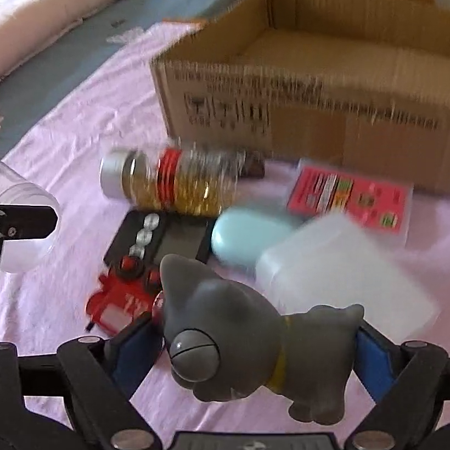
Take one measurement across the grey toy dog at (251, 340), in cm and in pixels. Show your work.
Actual size: about 5.8 cm
Opposite edges: (161, 322), (353, 362)
Size in the image = sqrt((353 - 161)^2 + (362 - 322)^2) = 196 px
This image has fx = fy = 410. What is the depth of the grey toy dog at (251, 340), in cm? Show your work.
Depth = focal length * actual size / size in the image = 410 * 5.8 / 196 = 12.1 cm
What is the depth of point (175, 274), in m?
0.118
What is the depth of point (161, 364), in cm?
21.7
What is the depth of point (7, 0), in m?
0.733
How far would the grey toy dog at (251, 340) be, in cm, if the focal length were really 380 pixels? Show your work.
Depth = focal length * actual size / size in the image = 380 * 5.8 / 196 = 11.2 cm
